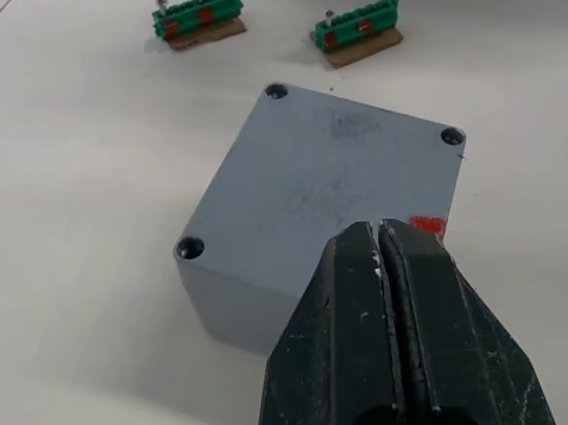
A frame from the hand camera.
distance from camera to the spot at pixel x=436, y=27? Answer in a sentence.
The depth is 11.9 inches.

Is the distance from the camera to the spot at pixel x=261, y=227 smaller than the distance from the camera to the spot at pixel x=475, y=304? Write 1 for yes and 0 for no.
0

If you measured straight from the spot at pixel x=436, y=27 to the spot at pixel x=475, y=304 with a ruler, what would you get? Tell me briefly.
About 10.5 inches.

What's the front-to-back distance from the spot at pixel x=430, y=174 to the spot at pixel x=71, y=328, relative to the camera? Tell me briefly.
Looks like 1.3 inches.

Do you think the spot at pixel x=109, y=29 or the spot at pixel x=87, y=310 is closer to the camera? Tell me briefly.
The spot at pixel x=87, y=310, by the look of it.

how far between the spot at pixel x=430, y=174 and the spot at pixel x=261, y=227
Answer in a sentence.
The distance is about 2.2 inches.

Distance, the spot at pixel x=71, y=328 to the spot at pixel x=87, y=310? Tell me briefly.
Just about 0.3 inches.

